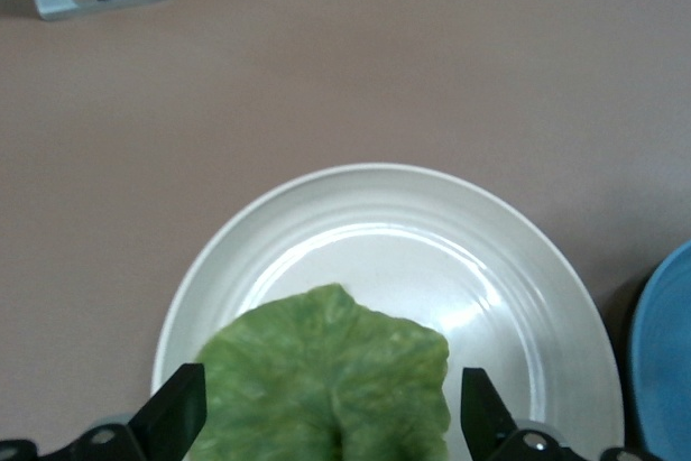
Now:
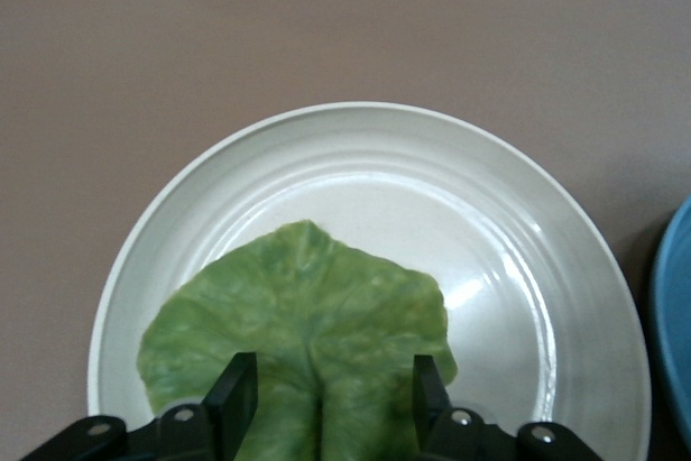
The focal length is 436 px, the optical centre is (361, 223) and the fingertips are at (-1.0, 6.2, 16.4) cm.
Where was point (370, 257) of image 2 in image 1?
[390, 317]
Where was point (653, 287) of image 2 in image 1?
[631, 336]
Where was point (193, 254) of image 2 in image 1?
[234, 292]
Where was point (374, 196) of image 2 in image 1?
[391, 246]
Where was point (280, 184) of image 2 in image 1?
[310, 232]
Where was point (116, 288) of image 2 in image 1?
[174, 323]
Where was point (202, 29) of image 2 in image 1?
[241, 83]
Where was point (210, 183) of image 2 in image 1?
[251, 232]
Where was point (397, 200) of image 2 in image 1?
[411, 250]
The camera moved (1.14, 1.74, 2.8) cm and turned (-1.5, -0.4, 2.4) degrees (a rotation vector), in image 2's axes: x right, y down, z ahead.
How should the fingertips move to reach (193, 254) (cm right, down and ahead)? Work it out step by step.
Same point in image 1: (234, 292)
Lens distortion: small
With the camera's turn undone = (234, 292) rotated by (1.5, 0.4, -2.4) degrees = (241, 285)
Shift in x = 241 − 193 = 48 px
Pixels from centre = 241 − 361 = -120 px
Depth = (focal length × move right − pixels from centre × move ahead) / shift = (436 × 1.14 − (-120) × 2.8) / 48 = (497.04 − (-336)) / 48 = 833.04 / 48 = 17.4 cm
Right of the camera = (x − centre x) × depth / focal length = (193 − 361) × 17.4 / 436 = -6.7 cm
Down from the camera = (y − centre y) × depth / focal length = (254 − 223) × 17.4 / 436 = 1.2 cm
From the fingertips = (right, down, depth) − fingertips = (-6.7, 1.2, 17.4) − (-1.0, 6.2, 16.4) = (-5.7, -5.0, 1.0) cm
Is that point where the fingertips would close? no
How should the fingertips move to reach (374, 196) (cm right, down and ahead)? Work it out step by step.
Same point in image 1: (391, 246)
Lens distortion: small
With the camera's turn undone = (391, 246) rotated by (1.5, 0.4, -2.4) degrees = (395, 233)
Shift in y = 233 − 196 = 37 px
Pixels from centre = 233 − 223 = 10 px
Depth = (focal length × move down − pixels from centre × move ahead) / shift = (436 × 1.74 − 10 × 2.8) / 37 = (758.64 − 28) / 37 = 730.64 / 37 = 19.7 cm
Right of the camera = (x − centre x) × depth / focal length = (374 − 361) × 19.7 / 436 = 0.6 cm
Down from the camera = (y − centre y) × depth / focal length = (196 − 223) × 19.7 / 436 = -1.2 cm
From the fingertips = (right, down, depth) − fingertips = (0.6, -1.2, 19.7) − (-1.0, 6.2, 16.4) = (1.6, -7.4, 3.3) cm
Is that point where the fingertips would close? no
